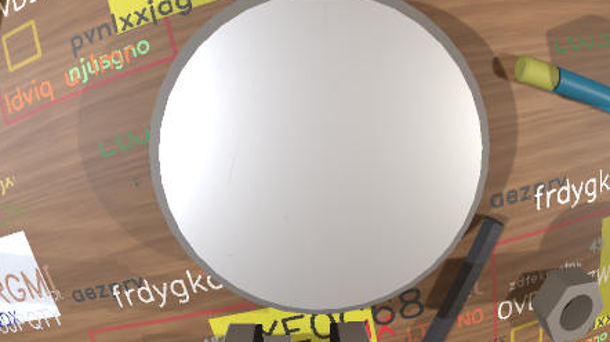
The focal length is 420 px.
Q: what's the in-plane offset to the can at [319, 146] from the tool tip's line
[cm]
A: right by 0.5 centimeters; up by 5.8 centimeters
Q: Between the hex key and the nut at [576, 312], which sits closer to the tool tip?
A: the hex key
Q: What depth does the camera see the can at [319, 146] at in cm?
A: roughly 9.3 centimeters
